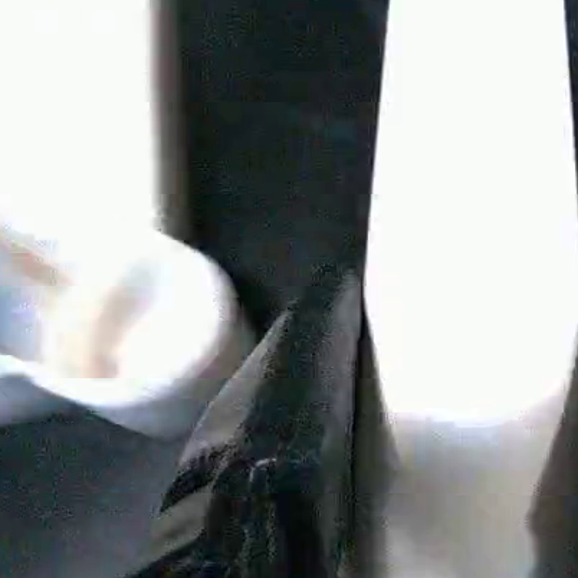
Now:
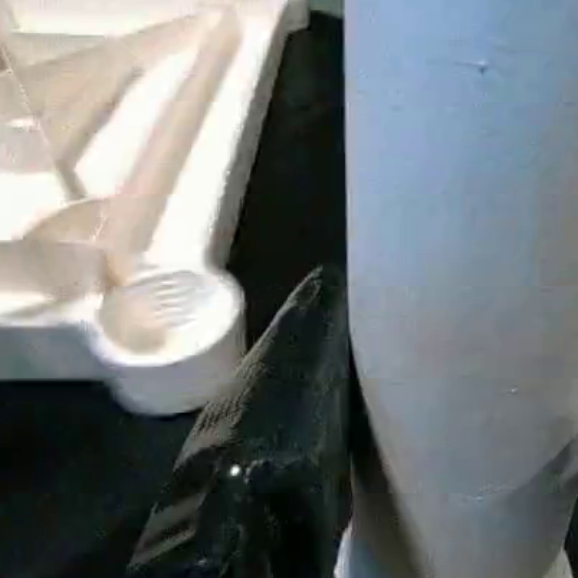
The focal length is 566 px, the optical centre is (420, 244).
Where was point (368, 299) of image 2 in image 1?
moved
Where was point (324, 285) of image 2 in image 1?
on the gripper
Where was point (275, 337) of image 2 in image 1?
on the gripper
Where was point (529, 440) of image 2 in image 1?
moved
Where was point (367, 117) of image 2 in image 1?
moved
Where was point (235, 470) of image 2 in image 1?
on the gripper
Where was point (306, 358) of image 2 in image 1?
on the gripper
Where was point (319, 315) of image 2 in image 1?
on the gripper
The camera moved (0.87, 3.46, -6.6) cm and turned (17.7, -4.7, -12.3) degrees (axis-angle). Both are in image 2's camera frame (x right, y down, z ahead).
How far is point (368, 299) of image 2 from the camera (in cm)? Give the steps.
Match in image 1: it moved, so can't triangulate
Estimated depth ~ 6.4 cm
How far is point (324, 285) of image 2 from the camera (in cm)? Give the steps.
Match in image 1: it moves with the camera, so can't triangulate
Estimated depth ~ 7.5 cm
